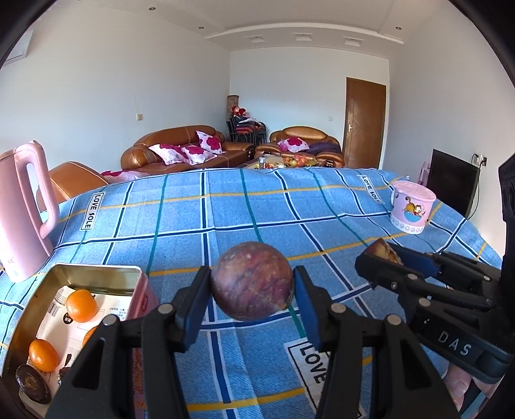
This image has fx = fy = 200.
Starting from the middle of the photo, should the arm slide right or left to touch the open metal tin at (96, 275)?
left

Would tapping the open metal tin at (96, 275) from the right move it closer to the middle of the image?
no

